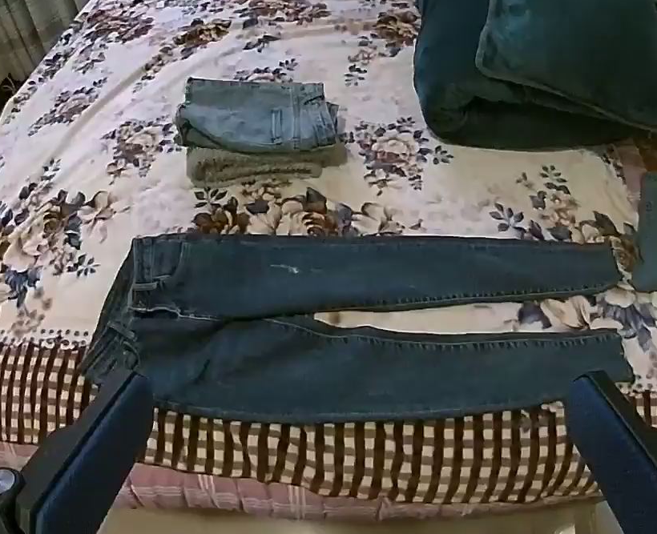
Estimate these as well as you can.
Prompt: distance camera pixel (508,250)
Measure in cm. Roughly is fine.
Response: It's about 82 centimetres away.

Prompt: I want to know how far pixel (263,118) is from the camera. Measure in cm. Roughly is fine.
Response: Around 92 centimetres.

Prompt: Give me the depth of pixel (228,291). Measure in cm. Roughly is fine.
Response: Estimated at 81 centimetres.

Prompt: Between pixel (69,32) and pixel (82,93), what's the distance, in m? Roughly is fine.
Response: Best guess: 0.52 metres.

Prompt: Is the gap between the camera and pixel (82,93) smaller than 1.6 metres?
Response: yep

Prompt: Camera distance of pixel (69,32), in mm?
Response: Around 1459 millimetres.

